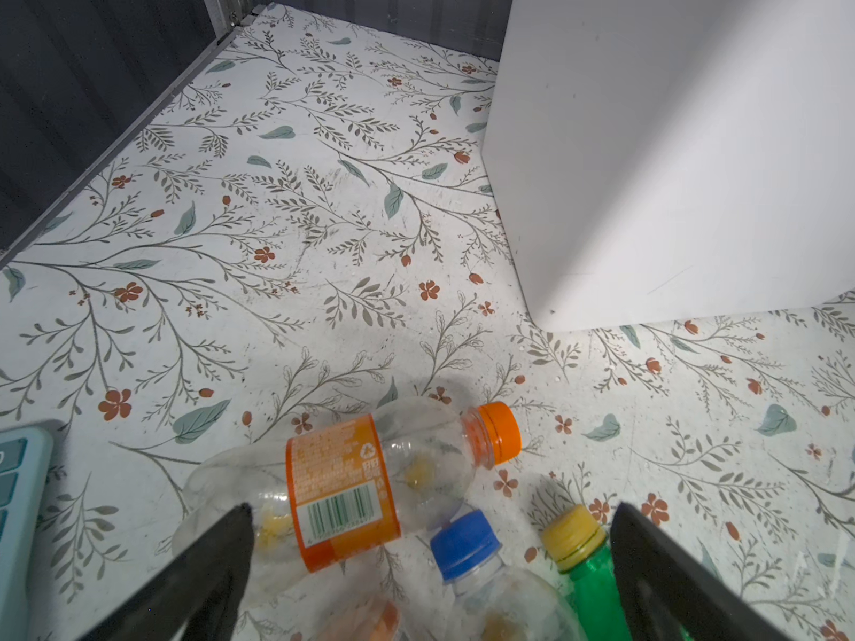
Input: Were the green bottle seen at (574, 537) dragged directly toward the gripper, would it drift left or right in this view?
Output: left
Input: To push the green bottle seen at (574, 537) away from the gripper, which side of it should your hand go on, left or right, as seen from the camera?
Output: left
